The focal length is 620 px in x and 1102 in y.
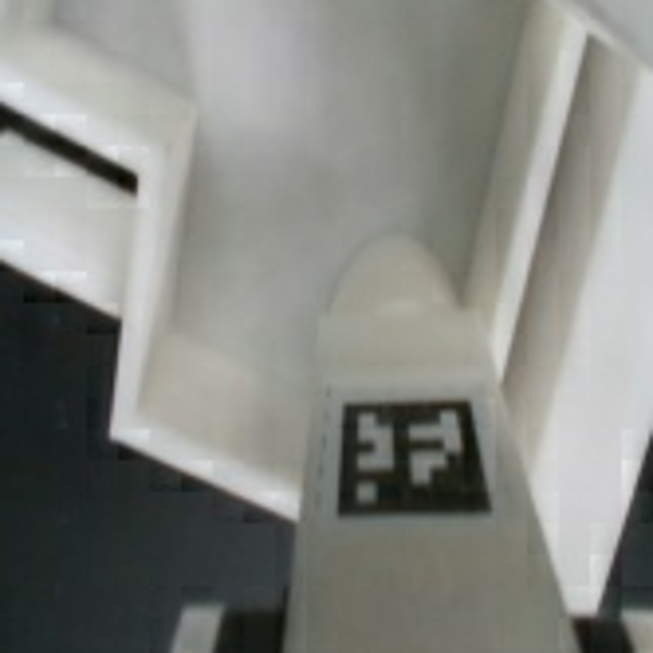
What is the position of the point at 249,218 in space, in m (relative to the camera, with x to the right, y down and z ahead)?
(-0.017, -0.014, 0.143)

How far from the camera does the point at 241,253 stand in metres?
0.145

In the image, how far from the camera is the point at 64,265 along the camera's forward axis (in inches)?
5.08

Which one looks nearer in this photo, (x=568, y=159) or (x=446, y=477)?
(x=446, y=477)

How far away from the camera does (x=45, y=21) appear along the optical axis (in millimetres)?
132

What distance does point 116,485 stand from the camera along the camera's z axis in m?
0.161

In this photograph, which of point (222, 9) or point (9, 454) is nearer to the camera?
point (222, 9)

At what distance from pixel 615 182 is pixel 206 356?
0.298 ft

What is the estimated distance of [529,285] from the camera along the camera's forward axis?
0.414ft

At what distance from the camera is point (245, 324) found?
0.487 ft

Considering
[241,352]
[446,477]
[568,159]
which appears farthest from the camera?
[241,352]

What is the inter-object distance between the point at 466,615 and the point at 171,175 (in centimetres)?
8.2

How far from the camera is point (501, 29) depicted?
0.431 ft

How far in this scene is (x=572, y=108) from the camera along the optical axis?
0.120 meters

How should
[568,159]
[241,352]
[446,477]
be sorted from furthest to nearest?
[241,352]
[568,159]
[446,477]

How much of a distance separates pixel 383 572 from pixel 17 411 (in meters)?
0.121

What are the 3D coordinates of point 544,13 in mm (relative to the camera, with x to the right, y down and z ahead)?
(42, -34, 117)

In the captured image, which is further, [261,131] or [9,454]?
[9,454]

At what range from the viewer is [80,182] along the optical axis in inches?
5.07

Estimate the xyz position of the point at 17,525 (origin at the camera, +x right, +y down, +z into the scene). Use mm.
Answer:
(-78, 28, 165)

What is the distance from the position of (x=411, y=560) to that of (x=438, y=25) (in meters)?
0.082

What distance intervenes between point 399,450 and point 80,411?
0.336 feet
